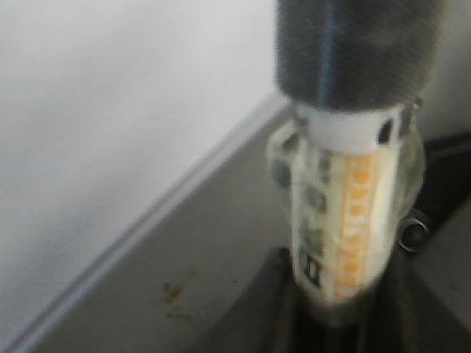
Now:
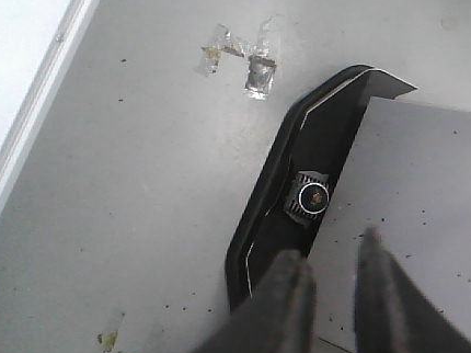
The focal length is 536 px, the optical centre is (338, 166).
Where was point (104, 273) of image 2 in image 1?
[195, 229]
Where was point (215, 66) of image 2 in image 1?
hidden
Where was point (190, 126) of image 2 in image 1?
hidden
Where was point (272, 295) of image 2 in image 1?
on the gripper
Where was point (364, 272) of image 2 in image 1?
on the gripper
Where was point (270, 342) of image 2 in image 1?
on the gripper
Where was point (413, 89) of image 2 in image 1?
out of view
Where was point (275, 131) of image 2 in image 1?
hidden
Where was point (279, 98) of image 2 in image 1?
hidden
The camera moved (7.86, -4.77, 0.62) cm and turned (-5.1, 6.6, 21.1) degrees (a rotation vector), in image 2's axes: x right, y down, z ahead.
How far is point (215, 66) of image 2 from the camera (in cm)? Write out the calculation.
Same point in image 1: hidden, so can't triangulate
Depth ≈ 97.8 cm
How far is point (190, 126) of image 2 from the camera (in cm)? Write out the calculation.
Same point in image 1: hidden, so can't triangulate
Depth ≈ 95.1 cm
